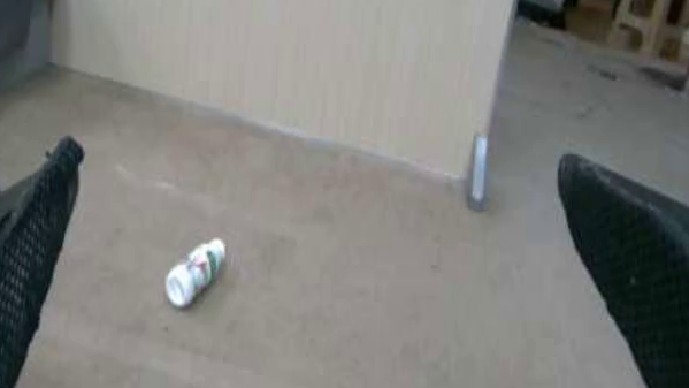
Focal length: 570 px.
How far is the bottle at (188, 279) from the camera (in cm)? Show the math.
Actual size ≈ 13.4 cm
Edges: (168, 300), (225, 243)
Apparent size = sqrt((225 - 168)^2 + (300 - 243)^2) = 81 px
Depth = focal length * actual size / apparent size = 570 * 13.4 / 81 = 94.3 cm
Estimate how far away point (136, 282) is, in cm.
93.9
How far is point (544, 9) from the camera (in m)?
4.021
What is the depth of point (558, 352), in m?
0.990
